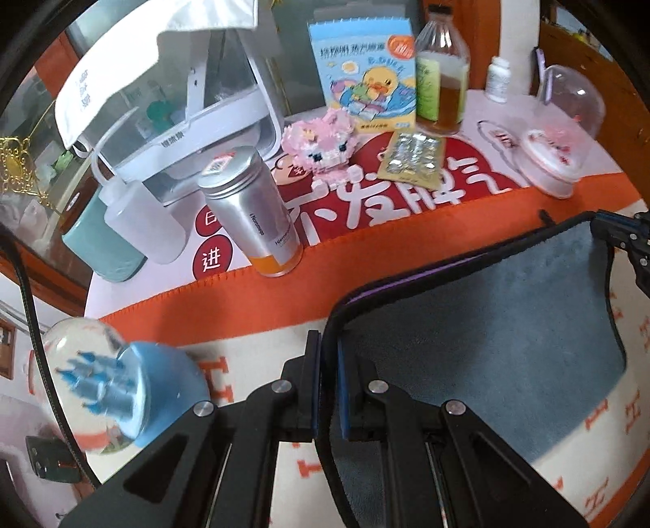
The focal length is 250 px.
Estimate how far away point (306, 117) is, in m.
0.360
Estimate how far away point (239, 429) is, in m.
0.057
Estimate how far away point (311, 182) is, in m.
0.284
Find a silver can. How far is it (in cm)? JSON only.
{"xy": [238, 186], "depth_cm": 14.7}
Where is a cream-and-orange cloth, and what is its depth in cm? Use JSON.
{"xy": [240, 321], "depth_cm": 21.8}
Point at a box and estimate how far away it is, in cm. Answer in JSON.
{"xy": [364, 77], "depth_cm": 23.4}
